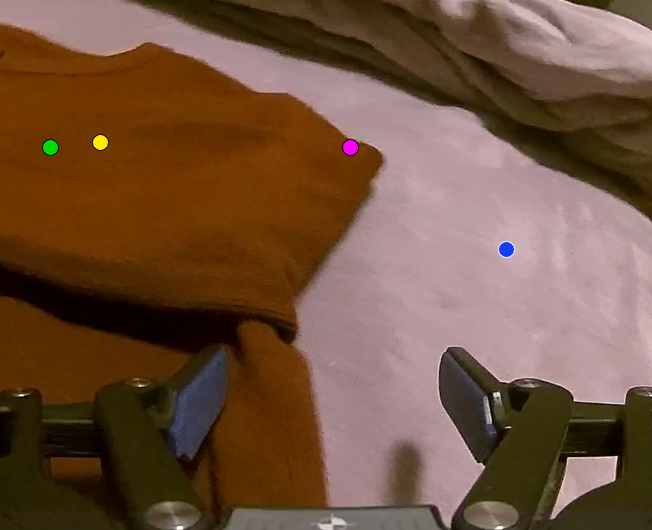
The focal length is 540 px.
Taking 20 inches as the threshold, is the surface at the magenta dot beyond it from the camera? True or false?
false

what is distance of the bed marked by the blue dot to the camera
12.6 inches

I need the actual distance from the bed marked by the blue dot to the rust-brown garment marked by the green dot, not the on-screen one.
10.3 inches

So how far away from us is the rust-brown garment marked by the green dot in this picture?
8.6 inches

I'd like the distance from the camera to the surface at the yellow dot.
9.2 inches

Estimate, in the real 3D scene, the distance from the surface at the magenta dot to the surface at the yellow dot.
5.4 inches

